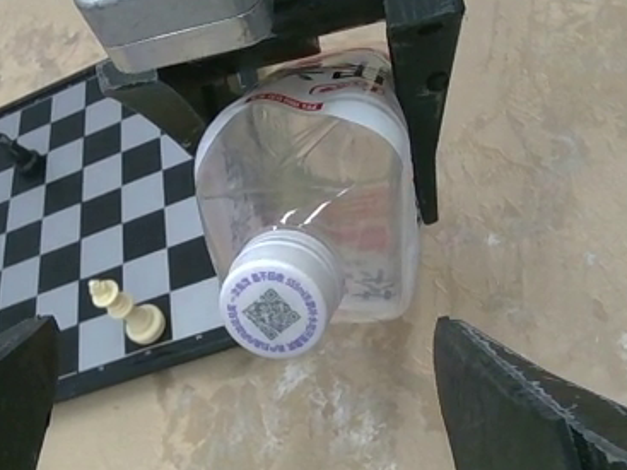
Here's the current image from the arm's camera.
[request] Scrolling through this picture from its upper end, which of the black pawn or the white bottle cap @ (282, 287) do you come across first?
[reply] The black pawn.
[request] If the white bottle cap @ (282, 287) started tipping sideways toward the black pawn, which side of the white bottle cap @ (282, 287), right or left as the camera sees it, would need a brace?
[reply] Left.
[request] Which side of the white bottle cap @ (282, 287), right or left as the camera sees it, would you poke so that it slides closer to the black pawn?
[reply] Right.
